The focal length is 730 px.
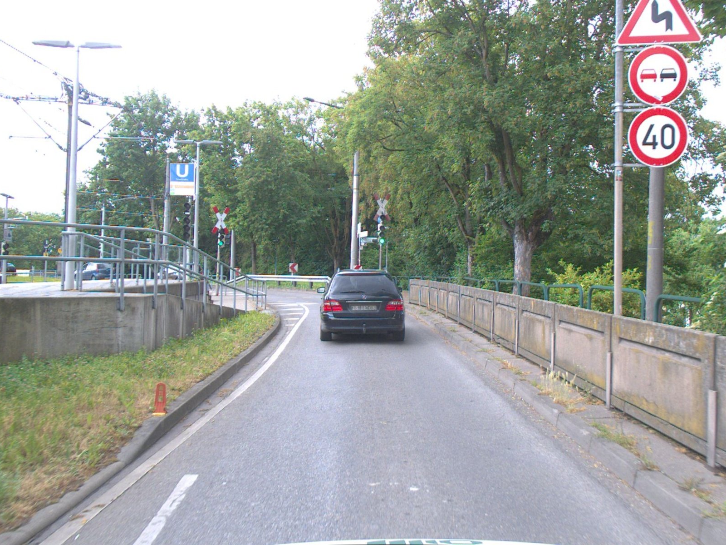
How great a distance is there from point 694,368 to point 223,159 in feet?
155

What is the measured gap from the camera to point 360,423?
7252mm

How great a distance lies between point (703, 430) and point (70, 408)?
17.8ft

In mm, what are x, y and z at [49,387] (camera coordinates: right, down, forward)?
(-3250, 1133, 7706)

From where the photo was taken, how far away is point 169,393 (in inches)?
275

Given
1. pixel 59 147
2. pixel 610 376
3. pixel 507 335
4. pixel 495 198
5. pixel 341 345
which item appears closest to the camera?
pixel 610 376

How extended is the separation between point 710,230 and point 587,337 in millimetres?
2963

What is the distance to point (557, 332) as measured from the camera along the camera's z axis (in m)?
9.28

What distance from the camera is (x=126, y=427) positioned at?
6352 mm

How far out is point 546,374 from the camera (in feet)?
27.5

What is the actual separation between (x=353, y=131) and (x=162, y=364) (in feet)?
70.9

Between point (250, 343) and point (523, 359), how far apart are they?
4.86 m

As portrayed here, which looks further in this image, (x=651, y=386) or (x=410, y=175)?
(x=410, y=175)

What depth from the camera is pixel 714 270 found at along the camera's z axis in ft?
32.6

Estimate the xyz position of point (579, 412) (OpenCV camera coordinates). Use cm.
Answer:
(212, 131, 714)

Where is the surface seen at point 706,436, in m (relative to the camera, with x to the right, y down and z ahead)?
(2.53, 1.15, 5.32)

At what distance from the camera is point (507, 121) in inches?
810

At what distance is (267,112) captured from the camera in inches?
2064

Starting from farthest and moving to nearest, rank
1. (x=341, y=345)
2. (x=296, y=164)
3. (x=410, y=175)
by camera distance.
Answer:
1. (x=296, y=164)
2. (x=410, y=175)
3. (x=341, y=345)

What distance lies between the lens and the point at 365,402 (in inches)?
327

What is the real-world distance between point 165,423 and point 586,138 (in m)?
18.5

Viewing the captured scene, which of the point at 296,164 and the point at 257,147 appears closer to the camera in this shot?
the point at 257,147

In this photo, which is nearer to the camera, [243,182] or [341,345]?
[341,345]
